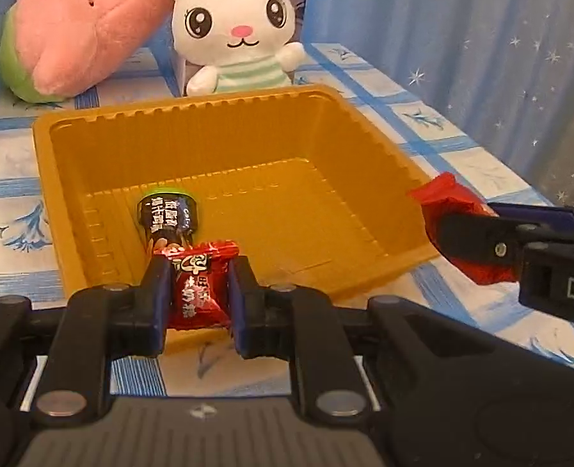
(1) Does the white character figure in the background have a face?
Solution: Yes, it does.
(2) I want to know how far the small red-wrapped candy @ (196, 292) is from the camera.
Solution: approx. 14.0 centimeters
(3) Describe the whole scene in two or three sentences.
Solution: A dark robot gripper is in front of an orange-yellow plastic bin, with a small red-wrapped item at its jaws and a black and green packaged item inside the bin. Another dark mechanical part at the right has a red-wrapped item by it. The bin sits on a white and blue patterned cloth, with a white plush-like character and a pink and green soft-looking object behind it.
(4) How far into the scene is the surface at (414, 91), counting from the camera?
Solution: approx. 84.5 centimeters
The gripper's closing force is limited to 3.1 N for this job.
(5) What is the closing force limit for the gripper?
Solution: 3.1 N
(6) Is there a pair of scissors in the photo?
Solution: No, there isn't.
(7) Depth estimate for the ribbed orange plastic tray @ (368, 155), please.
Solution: approx. 39.9 centimeters
